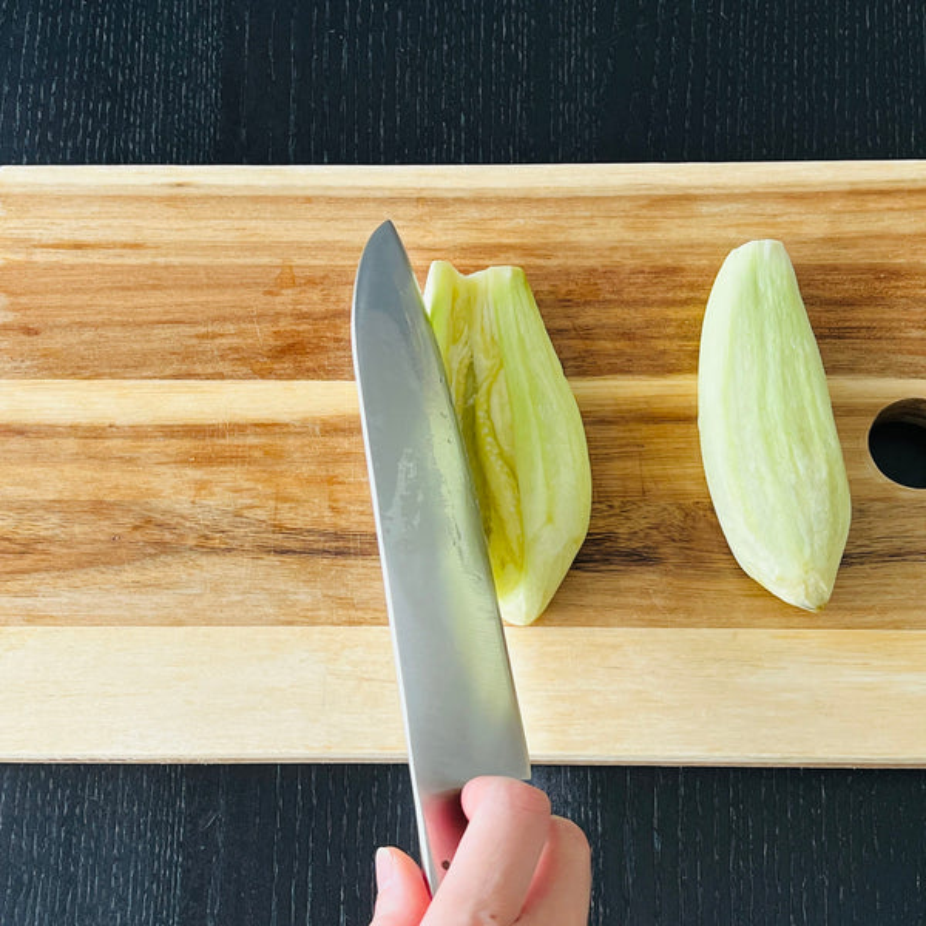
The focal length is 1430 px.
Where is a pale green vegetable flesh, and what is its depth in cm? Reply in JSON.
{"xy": [514, 431], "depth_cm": 53.4}
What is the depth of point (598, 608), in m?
0.537
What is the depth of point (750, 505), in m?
0.524
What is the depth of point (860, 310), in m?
0.571
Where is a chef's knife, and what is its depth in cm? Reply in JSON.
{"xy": [431, 556], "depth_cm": 49.5}
